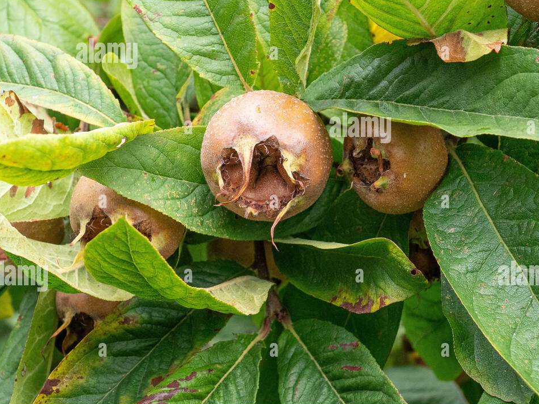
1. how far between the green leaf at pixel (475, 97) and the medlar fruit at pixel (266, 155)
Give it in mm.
Roughly 70 millimeters.
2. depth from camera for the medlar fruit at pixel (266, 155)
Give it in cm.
That's 33.8 centimeters.
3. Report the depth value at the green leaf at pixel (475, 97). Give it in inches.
13.2 inches from the camera.
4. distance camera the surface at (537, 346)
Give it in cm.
It's roughly 32.6 centimeters from the lens.
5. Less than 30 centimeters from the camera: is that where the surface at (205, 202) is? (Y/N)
N
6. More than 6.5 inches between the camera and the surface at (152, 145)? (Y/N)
Y
